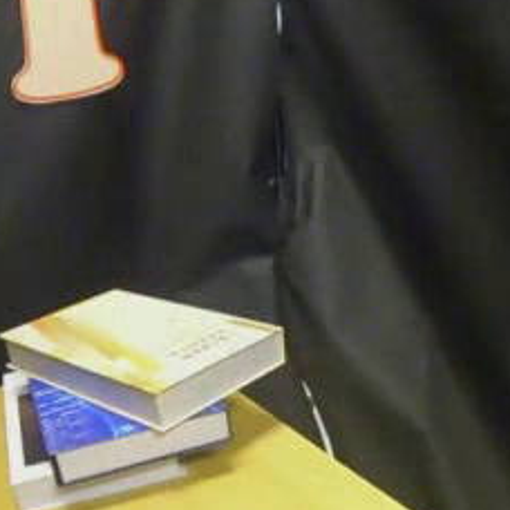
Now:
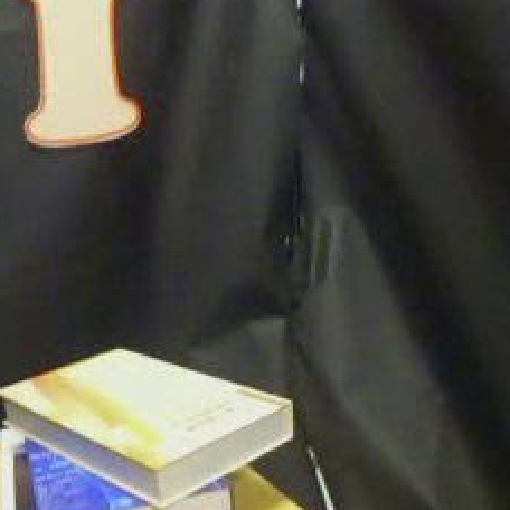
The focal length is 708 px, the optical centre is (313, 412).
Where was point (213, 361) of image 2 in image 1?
[206, 297]
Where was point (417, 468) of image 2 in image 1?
[406, 394]
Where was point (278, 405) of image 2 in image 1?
[269, 332]
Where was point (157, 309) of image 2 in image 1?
[150, 251]
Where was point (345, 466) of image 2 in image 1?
[336, 393]
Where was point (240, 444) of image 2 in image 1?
[235, 368]
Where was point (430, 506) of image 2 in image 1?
[421, 429]
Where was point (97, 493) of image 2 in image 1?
[100, 422]
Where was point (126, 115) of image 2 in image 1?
[110, 70]
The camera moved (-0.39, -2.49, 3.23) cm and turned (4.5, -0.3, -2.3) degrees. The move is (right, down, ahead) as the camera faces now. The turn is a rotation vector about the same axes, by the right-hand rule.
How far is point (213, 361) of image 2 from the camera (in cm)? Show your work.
In image 1: (206, 297)
Lens distortion: too large to triangulate
Depth by eye: about 98.3 cm
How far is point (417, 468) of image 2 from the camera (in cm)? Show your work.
In image 1: (406, 394)
Lens distortion: too large to triangulate
Depth by eye: about 91.3 cm
